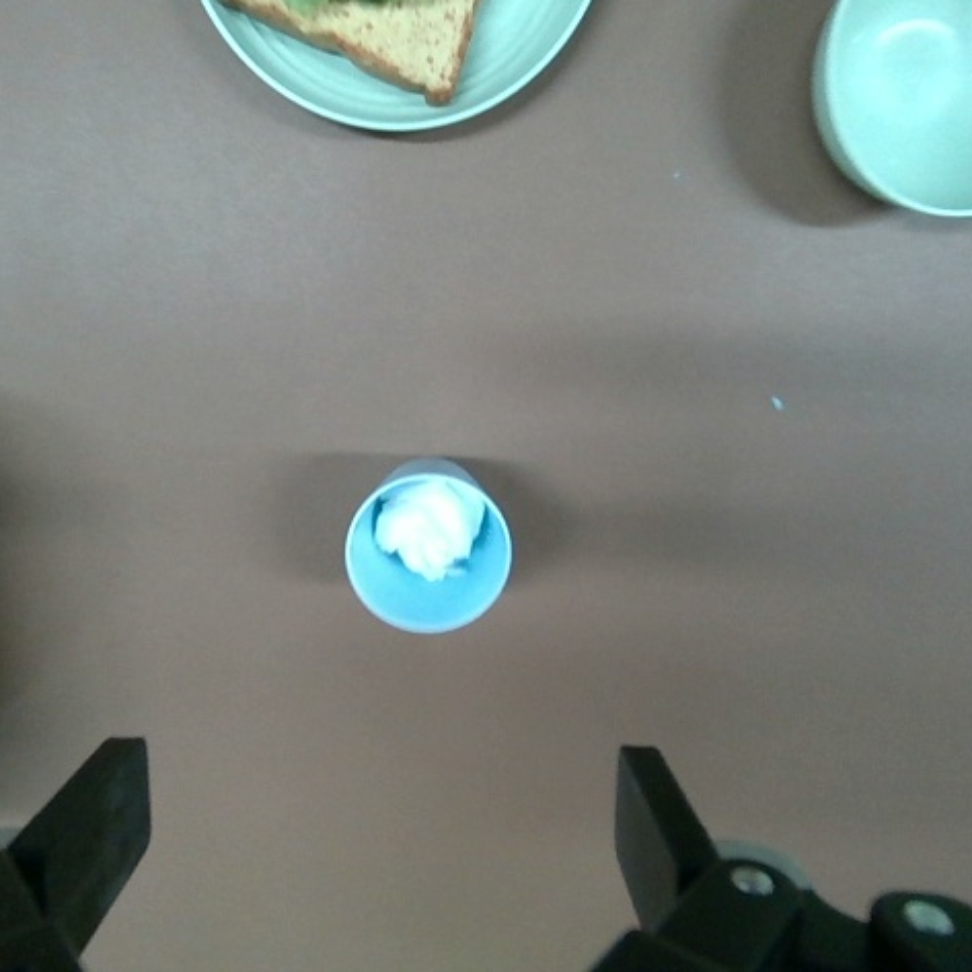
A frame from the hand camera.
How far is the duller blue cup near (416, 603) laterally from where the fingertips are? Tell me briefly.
Probably 0.1 cm right.
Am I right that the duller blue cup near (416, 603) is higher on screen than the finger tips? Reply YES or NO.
YES.
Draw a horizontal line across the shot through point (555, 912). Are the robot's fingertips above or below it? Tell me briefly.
The robot's fingertips appear above point (555, 912) in the shot.
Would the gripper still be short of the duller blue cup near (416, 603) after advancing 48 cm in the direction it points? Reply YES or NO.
NO
